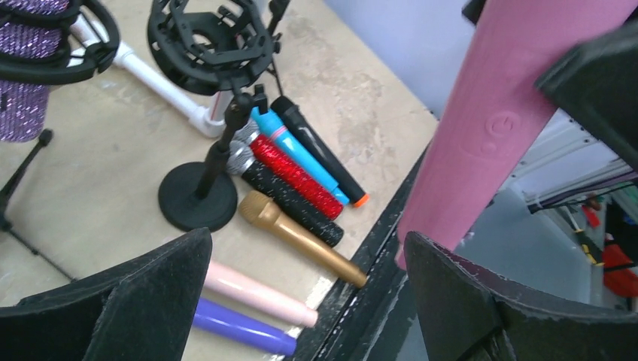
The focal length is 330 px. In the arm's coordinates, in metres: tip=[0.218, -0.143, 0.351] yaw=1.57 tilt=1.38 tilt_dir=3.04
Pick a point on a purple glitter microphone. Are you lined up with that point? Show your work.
Purple glitter microphone: pixel (27, 41)
Going straight down, the gripper lands at: (199, 318)
Gap right in the image: about -0.152 m
Gap up in the image: about 0.104 m
Image right, in the arm's axes = (cos(yaw), sin(yaw)) = (cos(1.57), sin(1.57)) = (0.001, 1.000)
Image up, in the arm's axes = (-sin(yaw), cos(yaw)) = (-1.000, 0.001)
Move = gap right * image right + gap up * image up = -0.152 * (0.001, 1.000) + 0.104 * (-1.000, 0.001) = (-0.104, -0.152) m
Goal = tip + move = (0.218, -0.143) + (-0.104, -0.152) = (0.114, -0.295) m
Distance to move = sqrt((-0.104)^2 + (-0.152)^2) = 0.184 m
Lined up (within 0.02 m)? 0.184 >= 0.02, so no
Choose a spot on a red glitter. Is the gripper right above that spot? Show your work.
Red glitter: pixel (271, 156)
Going straight down, the gripper lands at: (199, 318)
Gap right in the image: about 0.062 m
Gap up in the image: about 0.242 m
Image right, in the arm's axes = (cos(yaw), sin(yaw)) = (cos(1.57), sin(1.57)) = (0.001, 1.000)
Image up, in the arm's axes = (-sin(yaw), cos(yaw)) = (-1.000, 0.001)
Move = gap right * image right + gap up * image up = 0.062 * (0.001, 1.000) + 0.242 * (-1.000, 0.001) = (-0.242, 0.062) m
Goal = tip + move = (0.218, -0.143) + (-0.242, 0.062) = (-0.024, -0.081) m
Distance to move = sqrt((-0.242)^2 + 0.062^2) = 0.250 m
Lined up (within 0.02 m)? 0.250 >= 0.02, so no
